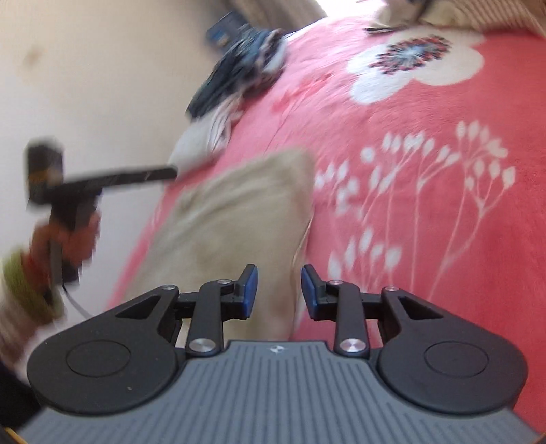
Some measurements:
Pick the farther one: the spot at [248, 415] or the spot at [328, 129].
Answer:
spot at [328, 129]
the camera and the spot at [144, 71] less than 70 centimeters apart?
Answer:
no
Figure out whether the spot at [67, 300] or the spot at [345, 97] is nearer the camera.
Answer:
spot at [345, 97]
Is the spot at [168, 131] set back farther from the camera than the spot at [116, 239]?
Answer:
yes
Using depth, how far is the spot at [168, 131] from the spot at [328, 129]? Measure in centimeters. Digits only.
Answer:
125.1
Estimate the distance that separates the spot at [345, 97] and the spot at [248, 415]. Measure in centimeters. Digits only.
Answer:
34.1
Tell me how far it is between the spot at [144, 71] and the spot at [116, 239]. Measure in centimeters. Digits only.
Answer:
94.6
